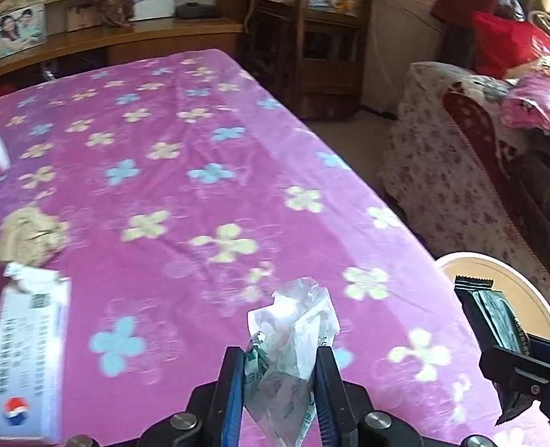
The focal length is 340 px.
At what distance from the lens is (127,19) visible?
3.922 ft

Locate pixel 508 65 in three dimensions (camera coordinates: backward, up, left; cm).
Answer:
(-75.8, 49.9, -68.5)

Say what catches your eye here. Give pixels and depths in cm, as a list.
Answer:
- crumpled plastic wrapper (292, 350): 9.9 cm

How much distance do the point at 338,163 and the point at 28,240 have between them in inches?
12.81

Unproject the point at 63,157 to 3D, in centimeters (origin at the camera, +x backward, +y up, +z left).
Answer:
(-34.3, 8.7, 24.8)

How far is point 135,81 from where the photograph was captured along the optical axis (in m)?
0.535

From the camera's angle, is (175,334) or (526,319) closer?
(175,334)

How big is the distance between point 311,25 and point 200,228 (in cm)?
131.4

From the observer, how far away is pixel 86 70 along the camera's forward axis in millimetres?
1194

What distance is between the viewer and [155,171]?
0.332 meters

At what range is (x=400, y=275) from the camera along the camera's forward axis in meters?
0.271

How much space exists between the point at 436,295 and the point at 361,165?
1.060 metres

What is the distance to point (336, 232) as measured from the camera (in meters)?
0.298

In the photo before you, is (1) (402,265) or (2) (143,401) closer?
(2) (143,401)

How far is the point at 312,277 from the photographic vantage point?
25.7 centimetres

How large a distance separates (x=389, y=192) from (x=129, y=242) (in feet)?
3.161

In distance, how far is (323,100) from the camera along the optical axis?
143.6 cm

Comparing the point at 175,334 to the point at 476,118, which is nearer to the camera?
the point at 175,334
